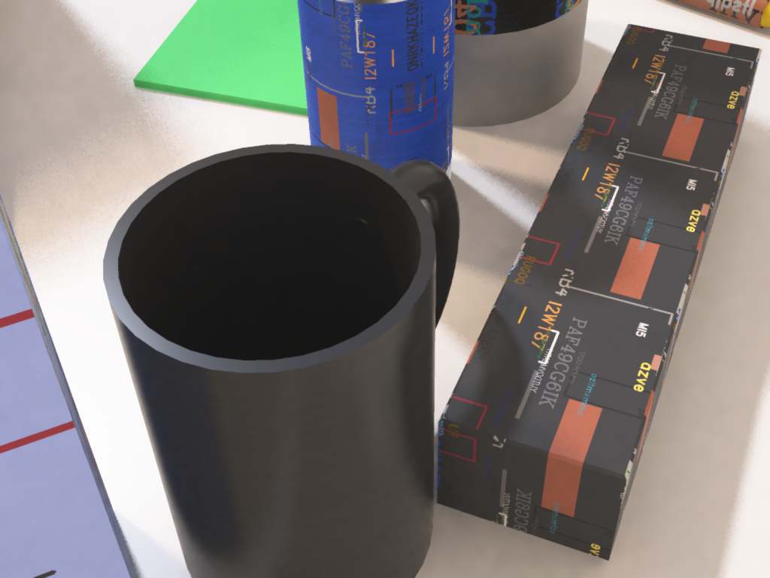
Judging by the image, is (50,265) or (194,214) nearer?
(194,214)

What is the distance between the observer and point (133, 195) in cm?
39.3

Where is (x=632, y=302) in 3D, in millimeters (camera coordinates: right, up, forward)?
(67, -4, 298)

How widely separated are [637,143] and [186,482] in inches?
7.32

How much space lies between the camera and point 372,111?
0.34 m

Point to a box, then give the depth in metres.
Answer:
[598,297], 0.299 metres

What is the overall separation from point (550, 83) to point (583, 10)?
0.096ft

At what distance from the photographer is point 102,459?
0.31 m

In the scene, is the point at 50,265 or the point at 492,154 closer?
the point at 50,265

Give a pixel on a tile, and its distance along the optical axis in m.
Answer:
(233, 56), 0.447 m

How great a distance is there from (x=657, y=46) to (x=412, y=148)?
0.10 metres

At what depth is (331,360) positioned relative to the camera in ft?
0.66

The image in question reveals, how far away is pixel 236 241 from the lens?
0.859 feet

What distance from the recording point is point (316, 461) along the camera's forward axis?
0.728ft

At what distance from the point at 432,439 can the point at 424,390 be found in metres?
0.03

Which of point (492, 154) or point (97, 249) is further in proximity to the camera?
point (492, 154)

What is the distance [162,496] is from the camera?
0.30 m

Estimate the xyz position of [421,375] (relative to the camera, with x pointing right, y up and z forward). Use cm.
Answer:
(0.8, -1.8, 23.1)

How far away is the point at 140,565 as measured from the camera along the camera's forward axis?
11.30 inches
